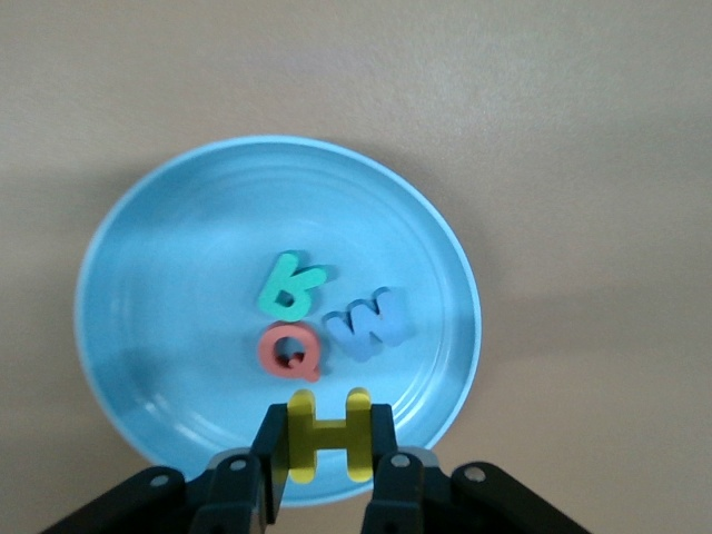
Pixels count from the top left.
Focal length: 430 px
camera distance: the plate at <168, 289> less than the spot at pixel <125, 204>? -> No
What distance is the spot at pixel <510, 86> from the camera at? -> 20.6 centimetres
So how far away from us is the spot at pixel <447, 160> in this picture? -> 21.5 centimetres
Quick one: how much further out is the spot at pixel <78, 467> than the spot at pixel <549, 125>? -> 5.0 centimetres
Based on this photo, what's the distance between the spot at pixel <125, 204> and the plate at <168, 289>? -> 5.1 centimetres
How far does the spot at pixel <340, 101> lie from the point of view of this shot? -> 20.7 centimetres
